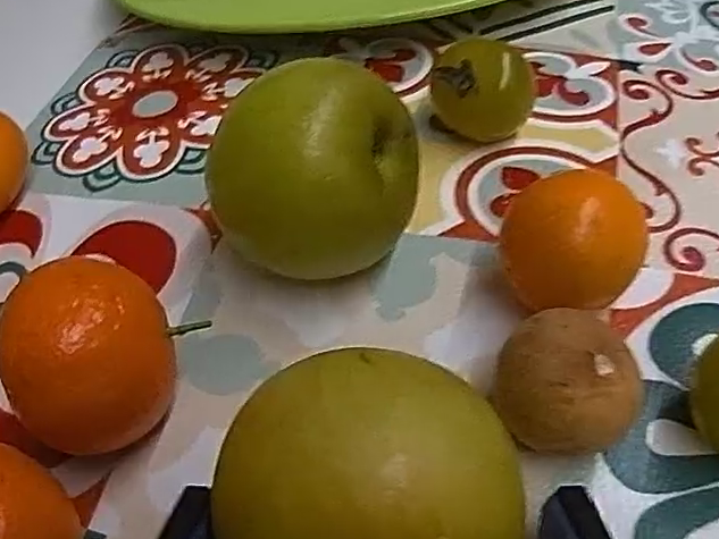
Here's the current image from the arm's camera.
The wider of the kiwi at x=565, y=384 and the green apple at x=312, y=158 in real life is the green apple.
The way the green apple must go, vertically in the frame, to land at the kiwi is down.
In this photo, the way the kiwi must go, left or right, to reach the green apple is left.
